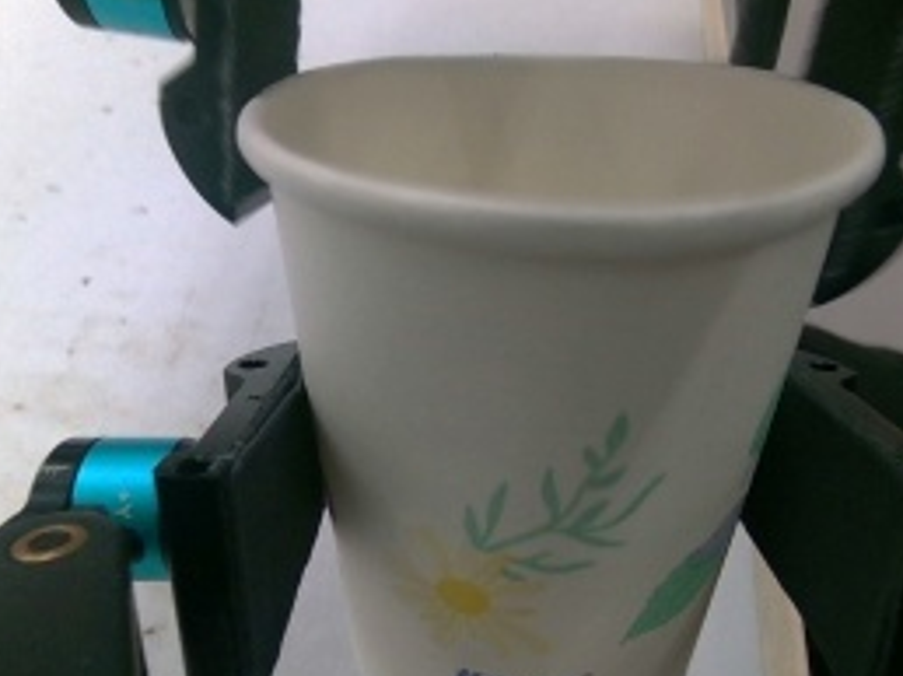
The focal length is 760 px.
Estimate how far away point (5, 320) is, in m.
0.22
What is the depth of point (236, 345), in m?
0.22
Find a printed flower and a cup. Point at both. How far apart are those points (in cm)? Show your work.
Printed flower: pixel (474, 607), depth ~ 8.0 cm
Cup: pixel (558, 215), depth ~ 5.4 cm
Offset in the image plane ~ 3.6 cm
Depth offset = 8.0 - 5.4 = 2.6 cm
Straight-line distance = sqrt(offset in the image plane**2 + depth offset**2) = sqrt(3.6**2 + 2.6**2) = 4.4 cm
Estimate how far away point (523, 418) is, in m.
0.07
